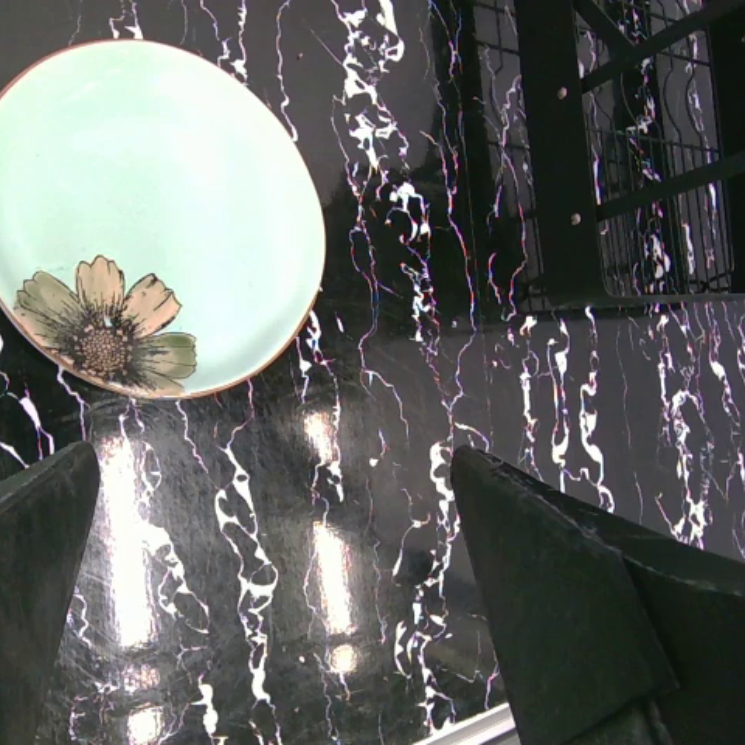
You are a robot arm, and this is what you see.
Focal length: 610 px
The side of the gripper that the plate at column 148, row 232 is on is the left.
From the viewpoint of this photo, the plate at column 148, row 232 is 13.4 in away.
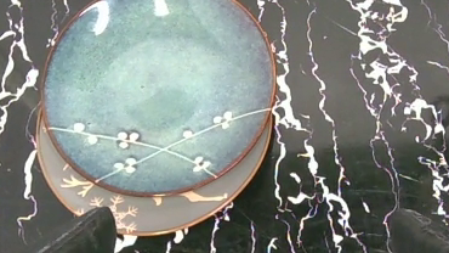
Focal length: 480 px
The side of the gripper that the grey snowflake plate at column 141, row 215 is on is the left.
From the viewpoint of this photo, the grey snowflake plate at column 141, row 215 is 15.8 in away.
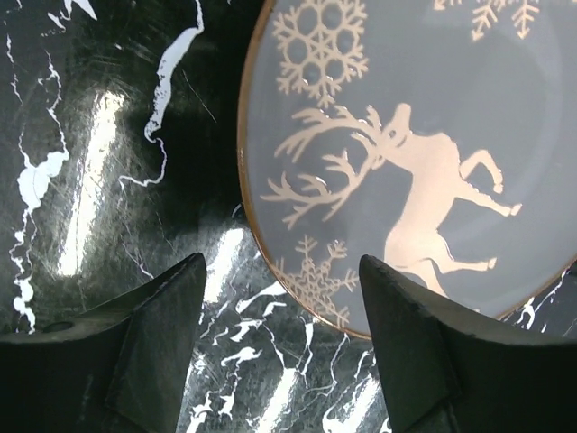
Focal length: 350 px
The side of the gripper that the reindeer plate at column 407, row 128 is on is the right.
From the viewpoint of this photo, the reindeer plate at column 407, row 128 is 6.2 in away.
